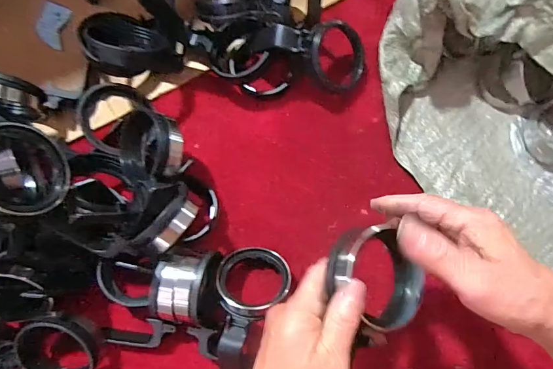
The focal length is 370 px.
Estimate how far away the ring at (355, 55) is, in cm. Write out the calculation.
Edge pixels: (337, 20), (337, 94)
True size ≈ 7.9 cm
Apparent size = 94 - 20 = 74 px
Distance from the camera = focal length · true size / apparent size = 370 · 7.9 / 74 = 39.5 cm
